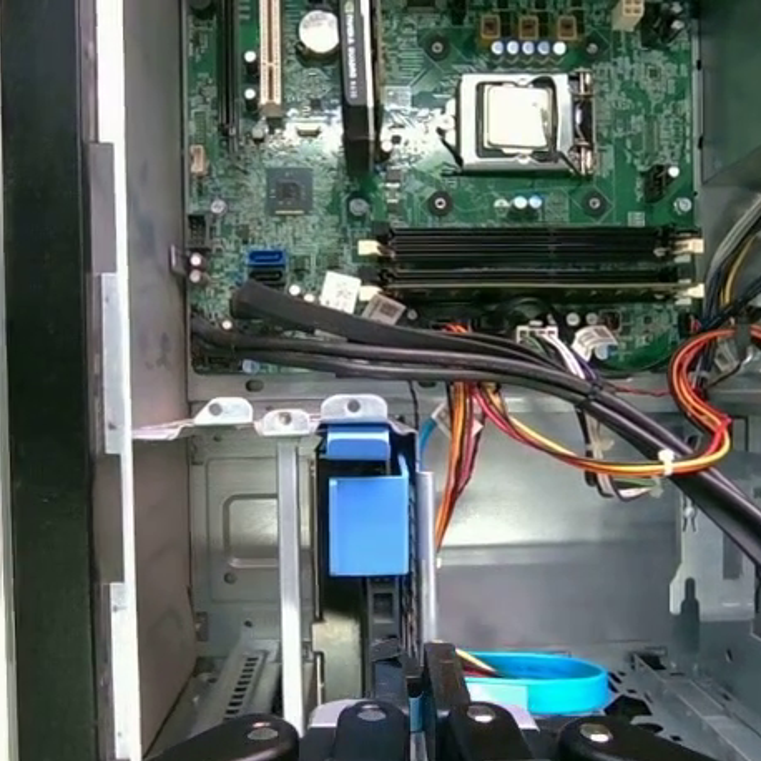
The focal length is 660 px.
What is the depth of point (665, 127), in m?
0.316
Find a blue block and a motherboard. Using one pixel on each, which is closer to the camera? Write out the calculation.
Blue block: pixel (366, 505), depth ≈ 17.3 cm
Motherboard: pixel (406, 162), depth ≈ 31.2 cm
Compare the depths: 17.3 < 31.2
Answer: blue block
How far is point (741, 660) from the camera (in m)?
0.288
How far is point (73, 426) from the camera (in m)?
0.154
